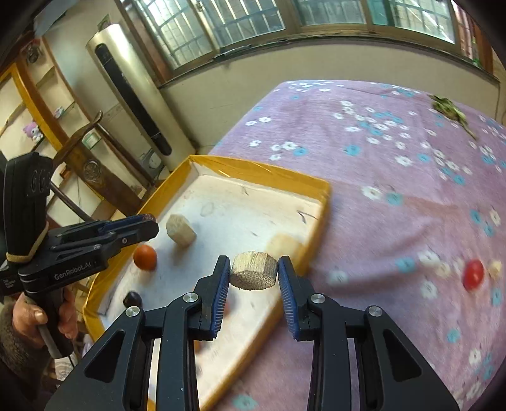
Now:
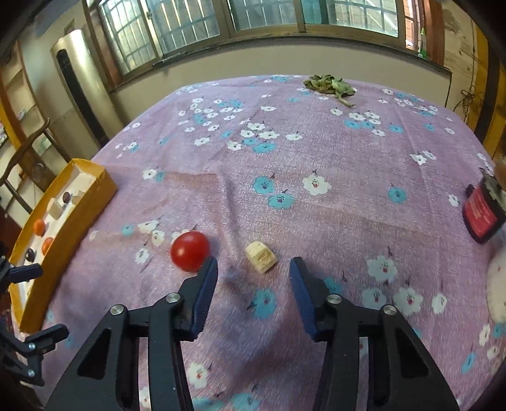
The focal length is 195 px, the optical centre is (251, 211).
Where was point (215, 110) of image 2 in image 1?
[378, 120]
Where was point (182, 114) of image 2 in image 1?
[339, 117]
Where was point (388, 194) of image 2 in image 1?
out of view
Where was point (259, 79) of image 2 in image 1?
[385, 88]
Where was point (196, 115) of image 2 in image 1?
[362, 122]
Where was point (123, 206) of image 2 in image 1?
[363, 234]
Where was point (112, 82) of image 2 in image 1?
[161, 77]
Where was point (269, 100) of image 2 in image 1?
[422, 120]
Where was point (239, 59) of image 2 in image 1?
[312, 56]
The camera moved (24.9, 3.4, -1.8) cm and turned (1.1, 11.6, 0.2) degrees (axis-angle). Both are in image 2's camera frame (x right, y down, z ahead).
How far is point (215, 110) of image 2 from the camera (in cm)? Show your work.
Same point in image 1: (378, 120)
Lens distortion: too large to triangulate
Depth ~ 34.4 cm
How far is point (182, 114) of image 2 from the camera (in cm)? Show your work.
Same point in image 1: (339, 117)
Lens distortion: too large to triangulate
Depth ~ 36.1 cm
